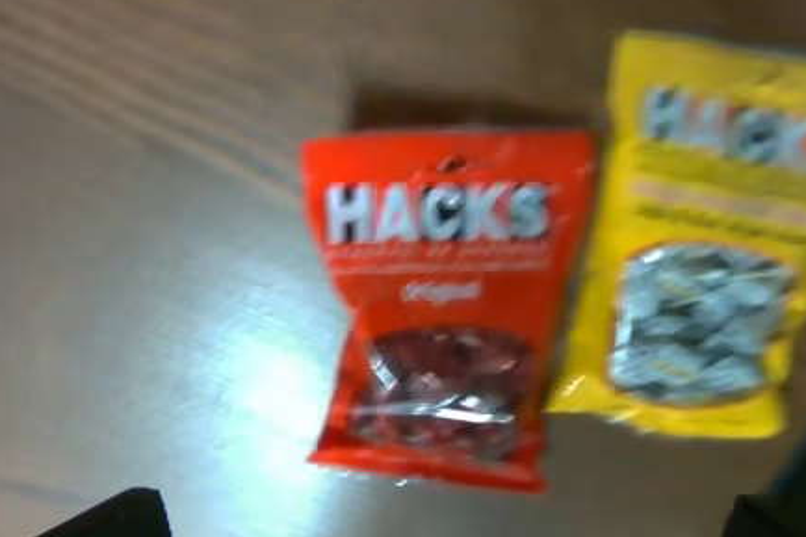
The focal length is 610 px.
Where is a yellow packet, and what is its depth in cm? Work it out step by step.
Location: (756, 132)
Endpoints: (692, 435), (763, 53)
Span in pixels = √((763 - 692)² + (435 - 53)²) = 389 px
Real span ≈ 16.4 cm
Distance = focal length · real span / span in pixels = 610 · 16.4 / 389 = 25.7 cm
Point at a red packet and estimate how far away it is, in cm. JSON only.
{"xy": [446, 209], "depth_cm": 23.9}
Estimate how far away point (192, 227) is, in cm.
26.7
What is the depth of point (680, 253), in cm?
24.2
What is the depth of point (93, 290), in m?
0.276
